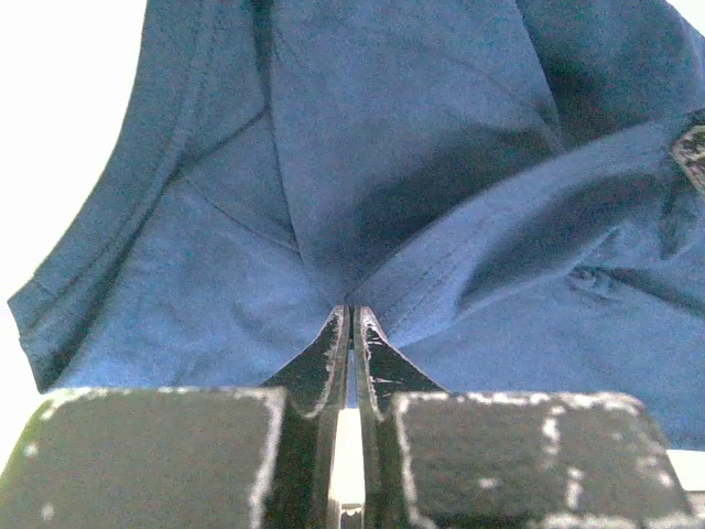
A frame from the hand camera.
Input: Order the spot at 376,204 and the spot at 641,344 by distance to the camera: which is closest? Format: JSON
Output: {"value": "spot at 376,204"}
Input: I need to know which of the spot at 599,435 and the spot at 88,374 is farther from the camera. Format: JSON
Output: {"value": "spot at 88,374"}
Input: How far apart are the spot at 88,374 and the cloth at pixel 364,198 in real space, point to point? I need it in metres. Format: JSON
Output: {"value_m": 0.131}
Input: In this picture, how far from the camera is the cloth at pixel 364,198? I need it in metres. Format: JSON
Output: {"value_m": 0.165}
